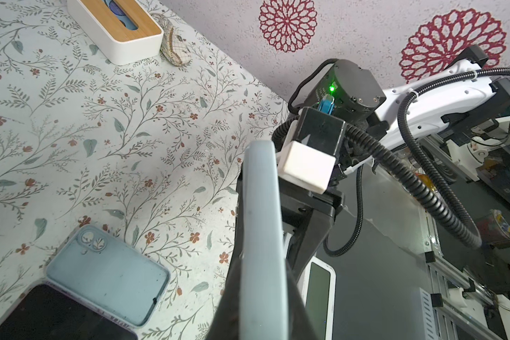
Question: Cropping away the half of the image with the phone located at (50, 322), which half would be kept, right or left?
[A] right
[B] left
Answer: [A]

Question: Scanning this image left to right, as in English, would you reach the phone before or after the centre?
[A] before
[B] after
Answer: [A]

